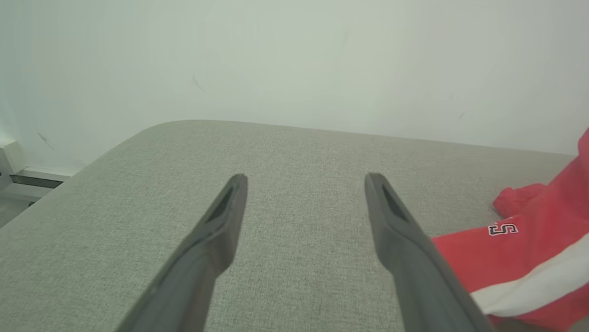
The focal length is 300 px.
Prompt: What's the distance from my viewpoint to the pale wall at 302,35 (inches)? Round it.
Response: 24 in

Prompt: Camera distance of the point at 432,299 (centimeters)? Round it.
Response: 6 cm

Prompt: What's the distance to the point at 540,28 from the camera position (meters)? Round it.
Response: 0.55 m

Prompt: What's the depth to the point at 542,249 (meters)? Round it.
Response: 0.20 m

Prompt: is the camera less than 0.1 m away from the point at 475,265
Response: no

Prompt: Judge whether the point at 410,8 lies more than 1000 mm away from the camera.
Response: no

